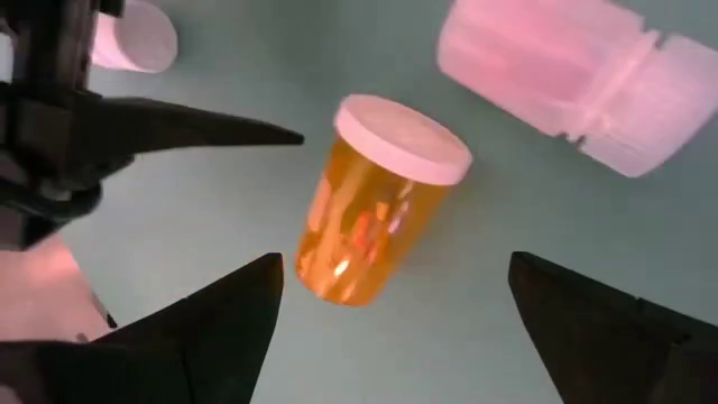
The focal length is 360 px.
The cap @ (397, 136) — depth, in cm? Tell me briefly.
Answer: The camera is separated from the cap @ (397, 136) by 10.9 centimetres.
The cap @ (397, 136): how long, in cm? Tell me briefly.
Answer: Along its longest axis, the cap @ (397, 136) measures 4.4 centimetres.
